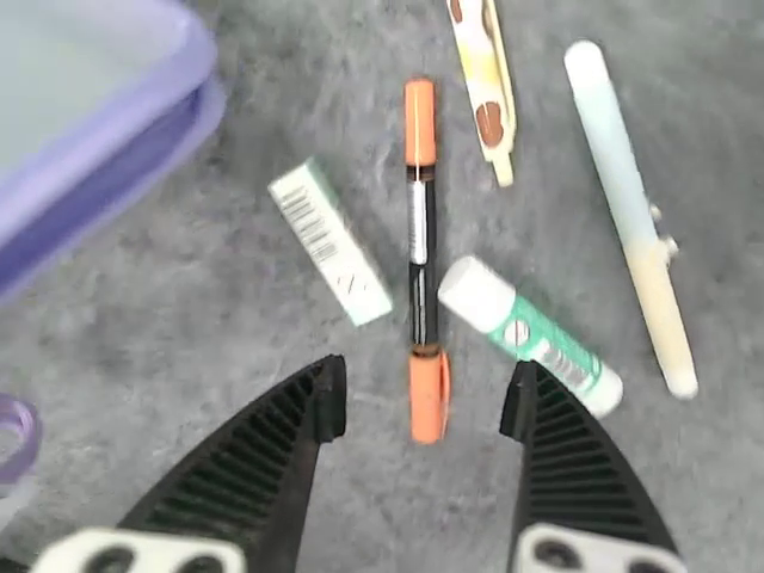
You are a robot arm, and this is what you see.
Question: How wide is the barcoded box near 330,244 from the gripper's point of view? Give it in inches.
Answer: 0.7in

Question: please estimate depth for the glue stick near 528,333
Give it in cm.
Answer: 20.8cm

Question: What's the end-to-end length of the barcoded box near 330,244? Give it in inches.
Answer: 2.4in

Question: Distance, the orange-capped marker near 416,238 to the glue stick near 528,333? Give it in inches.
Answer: 2.2in

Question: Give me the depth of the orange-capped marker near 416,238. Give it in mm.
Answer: 208mm

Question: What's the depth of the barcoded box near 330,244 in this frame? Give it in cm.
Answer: 19.6cm

